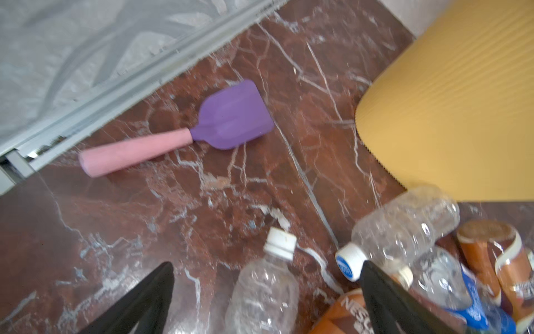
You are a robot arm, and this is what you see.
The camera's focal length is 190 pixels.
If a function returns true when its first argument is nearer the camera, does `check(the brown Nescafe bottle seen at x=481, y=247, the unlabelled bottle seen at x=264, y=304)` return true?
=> no
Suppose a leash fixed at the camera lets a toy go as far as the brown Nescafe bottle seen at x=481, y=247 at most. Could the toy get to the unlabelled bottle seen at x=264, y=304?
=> yes
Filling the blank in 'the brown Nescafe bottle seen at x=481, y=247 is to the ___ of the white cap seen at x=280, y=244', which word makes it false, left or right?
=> left
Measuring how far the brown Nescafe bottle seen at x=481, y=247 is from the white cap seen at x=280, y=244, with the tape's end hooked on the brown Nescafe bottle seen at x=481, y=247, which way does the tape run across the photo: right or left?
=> left
